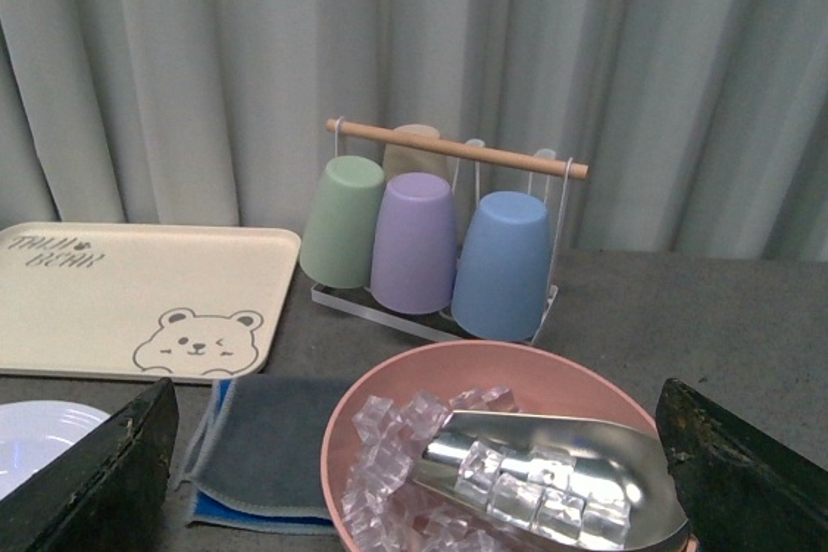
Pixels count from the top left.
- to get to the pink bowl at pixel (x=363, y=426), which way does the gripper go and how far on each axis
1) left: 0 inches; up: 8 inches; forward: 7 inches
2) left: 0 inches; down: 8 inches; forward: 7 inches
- 2
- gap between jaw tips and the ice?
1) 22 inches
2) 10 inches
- 2
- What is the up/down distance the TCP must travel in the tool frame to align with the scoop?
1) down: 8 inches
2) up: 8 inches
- 1
